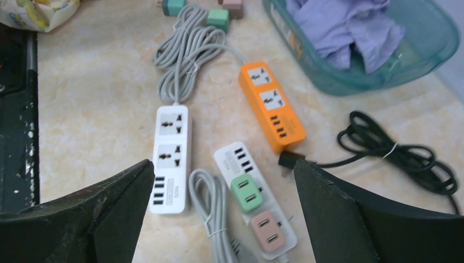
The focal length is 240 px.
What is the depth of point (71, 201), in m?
0.08
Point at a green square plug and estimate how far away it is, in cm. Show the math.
Location: (244, 188)
Edges: (238, 176), (255, 209)
Size in pixels = √((255 - 238)² + (209 - 176)²) = 37 px
True size ≈ 4.1 cm
Depth = focal length × true size / size in pixels = 240 × 4.1 / 37 = 26.6 cm
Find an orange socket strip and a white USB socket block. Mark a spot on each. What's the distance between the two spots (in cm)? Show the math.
Orange socket strip: at (273, 109), depth ≈ 36.6 cm
White USB socket block: at (168, 201), depth ≈ 31.2 cm
Gap across the image ≈ 19.4 cm
Depth gap = 36.6 - 31.2 = 5.4 cm
Total distance = √(gap across the image² + depth gap²) = √(19.4² + 5.4²) = 20.1 cm
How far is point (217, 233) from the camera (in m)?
0.29
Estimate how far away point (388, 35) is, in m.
0.41
